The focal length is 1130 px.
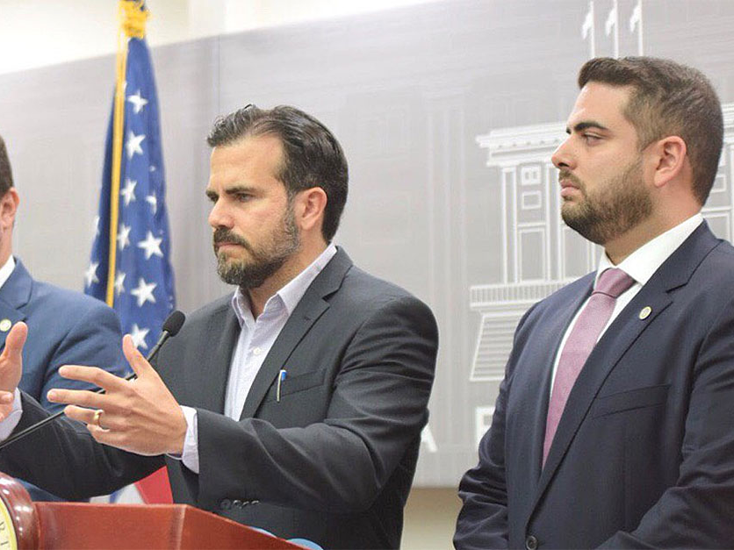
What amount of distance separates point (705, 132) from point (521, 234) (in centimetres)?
182

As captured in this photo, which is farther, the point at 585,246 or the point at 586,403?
the point at 585,246

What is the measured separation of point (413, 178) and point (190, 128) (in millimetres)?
1238

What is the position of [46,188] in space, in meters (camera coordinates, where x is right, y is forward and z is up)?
(-1.59, 5.61, 0.43)

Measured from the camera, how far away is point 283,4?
5.51 meters

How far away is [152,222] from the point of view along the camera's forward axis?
5.07 meters

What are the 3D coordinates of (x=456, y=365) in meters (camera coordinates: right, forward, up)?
(0.36, 4.59, -0.37)

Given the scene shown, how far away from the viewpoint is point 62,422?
2.91m

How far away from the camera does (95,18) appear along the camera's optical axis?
6001 mm

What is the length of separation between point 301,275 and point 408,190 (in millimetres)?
1830

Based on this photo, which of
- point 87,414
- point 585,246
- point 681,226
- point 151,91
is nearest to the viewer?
point 87,414

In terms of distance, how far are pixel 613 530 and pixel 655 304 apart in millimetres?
488

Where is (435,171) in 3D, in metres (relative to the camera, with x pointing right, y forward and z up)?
(0.28, 4.70, 0.43)

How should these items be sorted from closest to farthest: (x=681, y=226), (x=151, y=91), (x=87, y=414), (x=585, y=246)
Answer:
(x=87, y=414)
(x=681, y=226)
(x=585, y=246)
(x=151, y=91)

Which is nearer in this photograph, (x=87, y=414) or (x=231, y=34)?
(x=87, y=414)

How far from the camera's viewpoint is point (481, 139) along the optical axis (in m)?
4.62

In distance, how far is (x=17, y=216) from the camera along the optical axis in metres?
5.71

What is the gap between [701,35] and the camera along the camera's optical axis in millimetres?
4218

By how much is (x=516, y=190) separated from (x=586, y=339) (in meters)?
2.00

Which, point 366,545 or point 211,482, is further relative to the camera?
point 366,545

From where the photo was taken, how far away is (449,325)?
4613mm

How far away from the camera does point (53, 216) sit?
220 inches

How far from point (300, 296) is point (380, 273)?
1.82m
